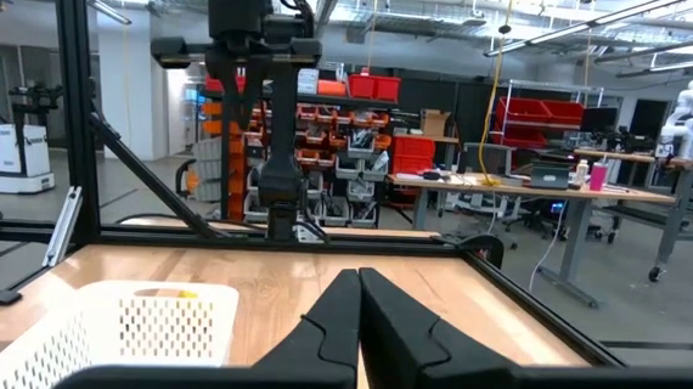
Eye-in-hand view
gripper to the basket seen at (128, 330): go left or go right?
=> Left.
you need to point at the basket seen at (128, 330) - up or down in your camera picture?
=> Down.
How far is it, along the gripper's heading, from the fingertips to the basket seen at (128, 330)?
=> Approximately 223 mm.
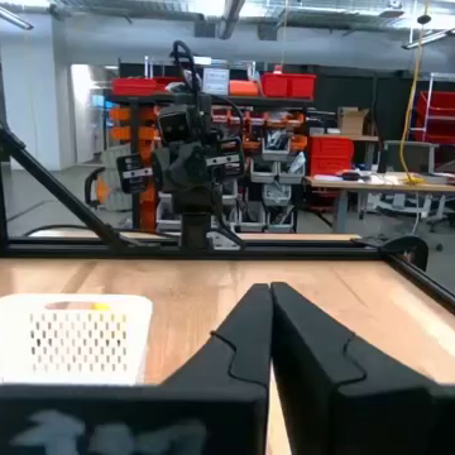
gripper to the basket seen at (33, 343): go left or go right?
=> Left.
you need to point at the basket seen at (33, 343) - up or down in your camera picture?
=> Down.
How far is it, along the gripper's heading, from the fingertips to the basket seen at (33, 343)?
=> Approximately 235 mm.
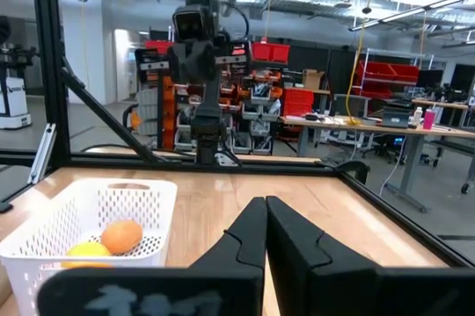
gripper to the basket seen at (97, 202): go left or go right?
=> Left.
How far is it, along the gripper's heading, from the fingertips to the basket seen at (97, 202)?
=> Approximately 281 mm.
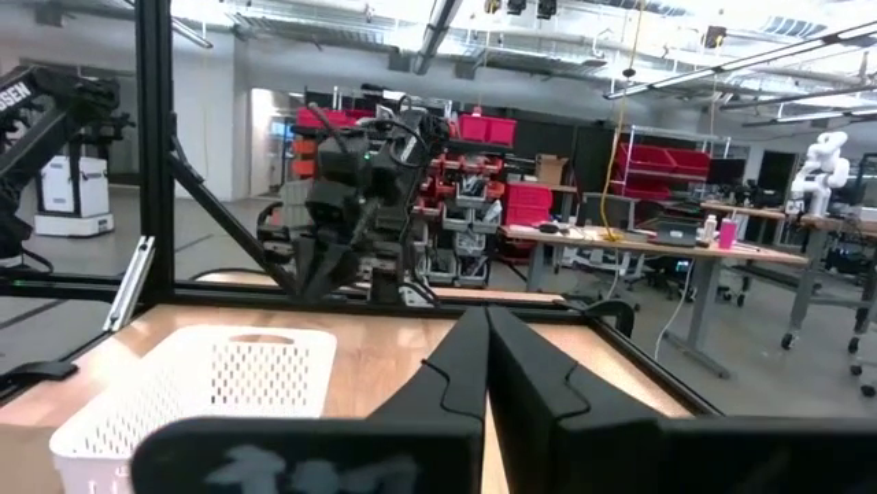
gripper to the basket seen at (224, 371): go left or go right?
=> Left.
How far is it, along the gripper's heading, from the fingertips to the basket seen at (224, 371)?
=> Approximately 257 mm.
